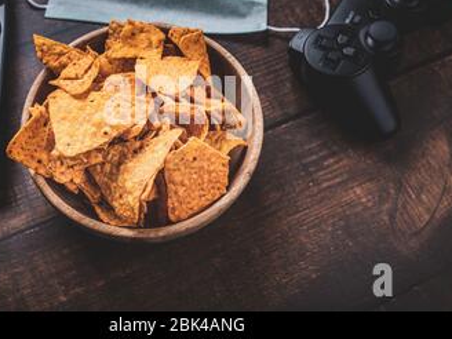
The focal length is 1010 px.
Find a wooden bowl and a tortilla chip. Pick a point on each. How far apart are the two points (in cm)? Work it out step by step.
Wooden bowl: at (181, 228), depth ≈ 68.0 cm
Tortilla chip: at (132, 172), depth ≈ 69.0 cm
Difference in the image plane ≈ 4.9 cm
Depth difference = 69.0 - 68.0 = 1.0 cm
Distance = sqrt(difference in the image plane^2 + depth difference^2) = sqrt(4.9^2 + 1.0^2) = 5.0 cm
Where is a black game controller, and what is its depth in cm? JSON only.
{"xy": [370, 36], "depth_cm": 77.3}
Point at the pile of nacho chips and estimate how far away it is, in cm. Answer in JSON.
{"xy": [134, 126], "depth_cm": 69.7}
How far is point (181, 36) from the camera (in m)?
0.73
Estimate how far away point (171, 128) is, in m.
0.72
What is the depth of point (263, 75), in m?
0.81
